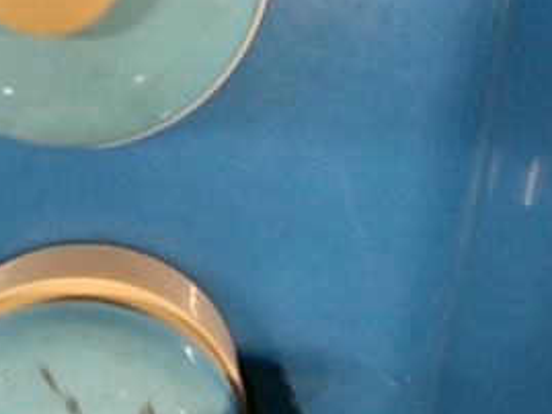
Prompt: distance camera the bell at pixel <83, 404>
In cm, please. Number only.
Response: 12.2

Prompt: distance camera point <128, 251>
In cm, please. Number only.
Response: 14.8

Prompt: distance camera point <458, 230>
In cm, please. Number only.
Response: 15.4

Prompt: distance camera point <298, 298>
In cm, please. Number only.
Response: 15.7

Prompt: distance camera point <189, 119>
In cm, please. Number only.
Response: 14.3

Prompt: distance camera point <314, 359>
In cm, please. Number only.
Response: 16.2

